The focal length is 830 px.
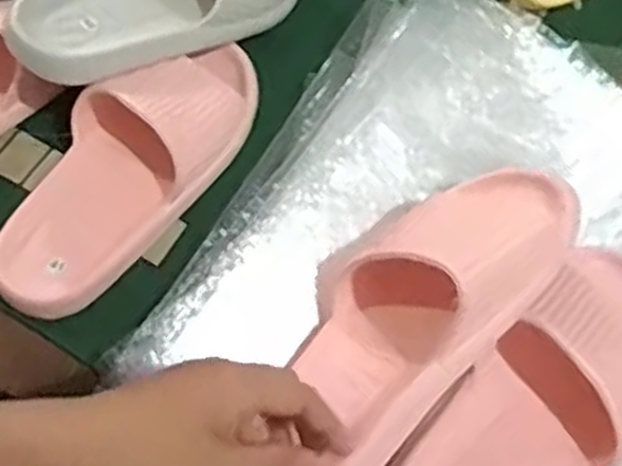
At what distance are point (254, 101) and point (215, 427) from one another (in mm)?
311

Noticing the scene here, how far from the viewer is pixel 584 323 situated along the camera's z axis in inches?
20.51

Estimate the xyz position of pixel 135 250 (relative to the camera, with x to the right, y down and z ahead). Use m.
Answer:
(-0.121, 0.012, 0.568)

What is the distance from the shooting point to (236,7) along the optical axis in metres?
0.613

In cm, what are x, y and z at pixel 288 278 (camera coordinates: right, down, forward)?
(-1.5, 2.9, 54.3)

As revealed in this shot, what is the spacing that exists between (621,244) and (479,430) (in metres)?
0.182

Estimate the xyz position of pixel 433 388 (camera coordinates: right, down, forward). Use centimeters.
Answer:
(6.7, 8.5, 47.0)

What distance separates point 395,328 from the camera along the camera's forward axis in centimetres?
50.9

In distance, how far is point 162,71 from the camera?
59.4 cm

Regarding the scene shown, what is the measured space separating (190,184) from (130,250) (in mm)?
63

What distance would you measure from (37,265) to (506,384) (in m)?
0.311

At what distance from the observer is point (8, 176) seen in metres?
0.594

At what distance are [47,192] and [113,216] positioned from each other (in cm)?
5.1

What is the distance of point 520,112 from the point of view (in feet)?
2.013

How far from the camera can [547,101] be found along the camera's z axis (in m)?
0.616

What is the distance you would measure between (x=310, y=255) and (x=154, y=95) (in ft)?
0.532

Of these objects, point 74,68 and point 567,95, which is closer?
point 74,68

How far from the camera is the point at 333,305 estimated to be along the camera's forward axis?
530 mm

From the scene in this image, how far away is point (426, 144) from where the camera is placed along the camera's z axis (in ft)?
1.921

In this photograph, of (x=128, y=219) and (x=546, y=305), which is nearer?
(x=546, y=305)
